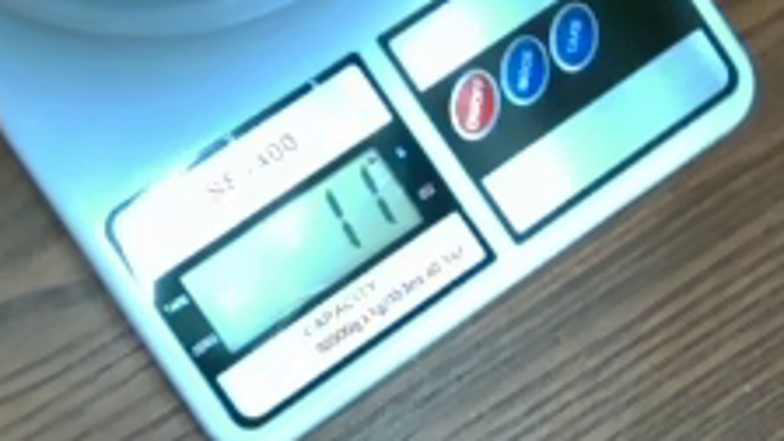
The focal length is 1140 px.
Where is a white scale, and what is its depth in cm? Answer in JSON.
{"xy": [323, 138], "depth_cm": 24.8}
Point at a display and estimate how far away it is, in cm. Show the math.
Position in the image: (337, 222)
Edge pixels: (203, 316), (397, 183)
Apparent span = sqrt((397 - 203)^2 + (316 - 183)^2) = 235 px
Real span: about 5.1 cm
Distance = focal length * real span / apparent span = 1140 * 5.1 / 235 = 24.7 cm
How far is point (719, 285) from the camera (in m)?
0.27
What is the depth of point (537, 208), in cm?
25.4
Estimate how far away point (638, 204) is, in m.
0.27
